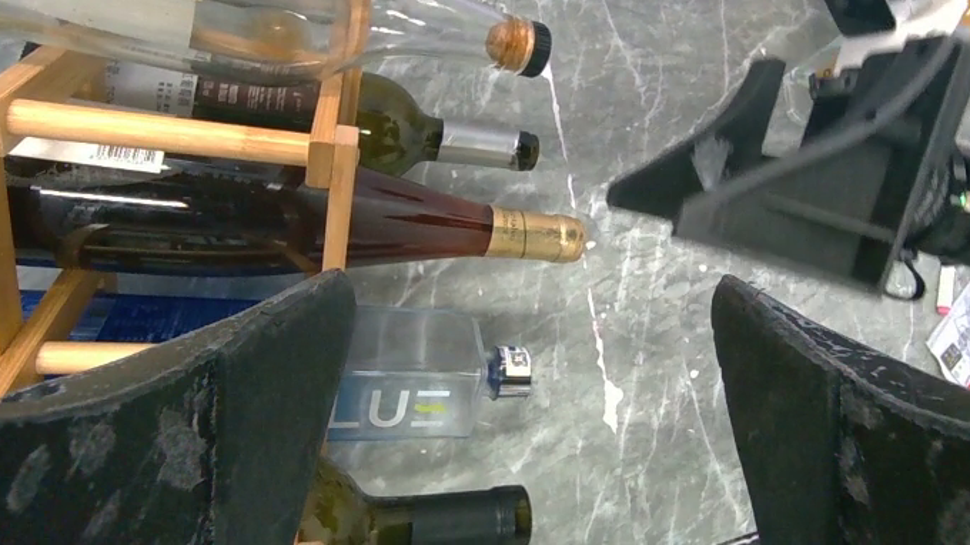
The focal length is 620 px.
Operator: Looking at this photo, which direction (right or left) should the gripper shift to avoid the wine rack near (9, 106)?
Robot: Right.
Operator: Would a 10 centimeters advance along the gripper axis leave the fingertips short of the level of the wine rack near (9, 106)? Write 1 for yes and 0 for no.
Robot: 0
